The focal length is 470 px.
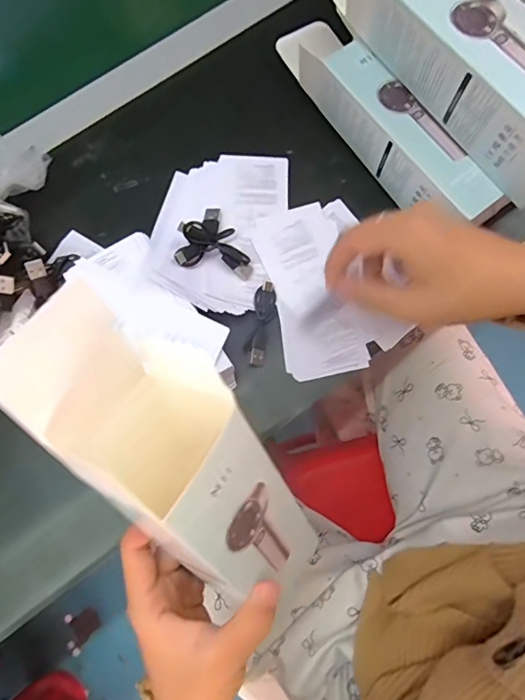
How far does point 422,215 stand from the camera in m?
0.265

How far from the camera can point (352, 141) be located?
1.272 ft

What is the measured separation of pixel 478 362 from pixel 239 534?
0.382 meters

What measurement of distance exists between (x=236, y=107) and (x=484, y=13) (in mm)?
203

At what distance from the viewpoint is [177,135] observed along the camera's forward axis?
0.405m

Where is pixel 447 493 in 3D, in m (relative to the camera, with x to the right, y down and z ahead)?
(0.190, 0.148, 0.481)

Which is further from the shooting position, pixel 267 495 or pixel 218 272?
pixel 218 272

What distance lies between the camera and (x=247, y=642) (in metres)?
0.247

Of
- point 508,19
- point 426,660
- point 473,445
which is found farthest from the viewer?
point 473,445

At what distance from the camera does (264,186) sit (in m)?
0.383

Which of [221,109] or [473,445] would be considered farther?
[473,445]

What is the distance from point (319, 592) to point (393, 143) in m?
0.393

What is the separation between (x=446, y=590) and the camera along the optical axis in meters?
0.374

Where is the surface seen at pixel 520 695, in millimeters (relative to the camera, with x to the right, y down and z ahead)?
(129, 173, 233)

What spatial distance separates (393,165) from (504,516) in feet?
1.066

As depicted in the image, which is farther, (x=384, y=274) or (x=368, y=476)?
(x=368, y=476)

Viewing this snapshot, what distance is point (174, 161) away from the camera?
0.398m

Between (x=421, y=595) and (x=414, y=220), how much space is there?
30.0 centimetres

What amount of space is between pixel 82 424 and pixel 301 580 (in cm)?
33.8

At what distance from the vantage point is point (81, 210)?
0.388 m

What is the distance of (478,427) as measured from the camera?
0.480 meters

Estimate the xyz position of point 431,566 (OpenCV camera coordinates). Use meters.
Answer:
(0.141, 0.182, 0.391)

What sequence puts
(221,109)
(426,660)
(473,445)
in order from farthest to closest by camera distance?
(473,445) → (221,109) → (426,660)
